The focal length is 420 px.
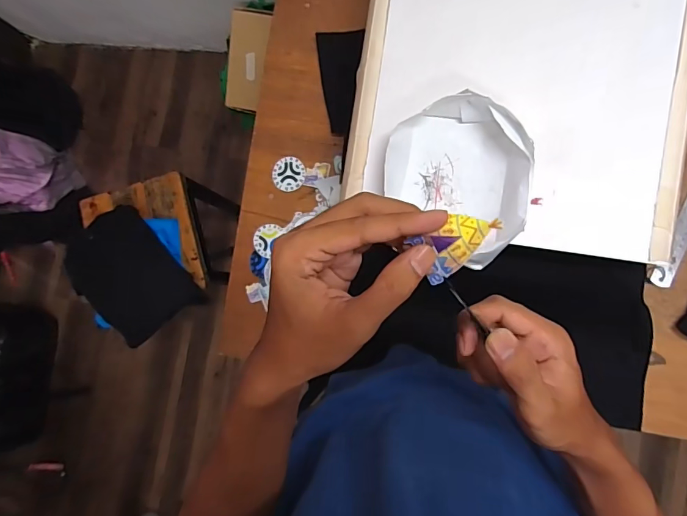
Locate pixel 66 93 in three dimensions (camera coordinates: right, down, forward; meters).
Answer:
(-1.115, -0.666, 1.760)

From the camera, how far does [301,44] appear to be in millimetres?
742

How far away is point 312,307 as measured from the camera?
246mm

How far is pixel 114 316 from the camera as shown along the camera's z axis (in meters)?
1.013

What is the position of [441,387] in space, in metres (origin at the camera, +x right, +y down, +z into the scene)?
(0.102, 0.133, 0.431)

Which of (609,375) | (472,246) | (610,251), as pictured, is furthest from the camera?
(609,375)

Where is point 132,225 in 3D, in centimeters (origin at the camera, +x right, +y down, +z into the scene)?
(-50.6, -7.9, 104.0)

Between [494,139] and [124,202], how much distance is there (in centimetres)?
89.9

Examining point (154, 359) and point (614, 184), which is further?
point (154, 359)

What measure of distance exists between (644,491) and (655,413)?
407mm

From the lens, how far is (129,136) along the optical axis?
170.6 cm

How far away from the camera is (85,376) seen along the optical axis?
5.358 ft

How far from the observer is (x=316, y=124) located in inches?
28.26

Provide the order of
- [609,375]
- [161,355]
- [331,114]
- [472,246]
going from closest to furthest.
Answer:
[472,246]
[609,375]
[331,114]
[161,355]

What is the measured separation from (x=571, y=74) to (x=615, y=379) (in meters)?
0.430

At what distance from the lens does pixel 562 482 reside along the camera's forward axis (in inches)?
14.02

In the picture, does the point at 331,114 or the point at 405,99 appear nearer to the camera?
the point at 405,99

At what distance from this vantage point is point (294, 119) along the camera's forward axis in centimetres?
72.5

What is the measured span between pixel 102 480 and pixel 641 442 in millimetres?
1887

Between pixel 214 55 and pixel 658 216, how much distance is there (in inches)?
64.39

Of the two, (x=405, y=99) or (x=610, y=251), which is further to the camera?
(x=405, y=99)

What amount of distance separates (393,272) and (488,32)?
0.438 meters

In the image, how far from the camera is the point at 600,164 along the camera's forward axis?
495 mm
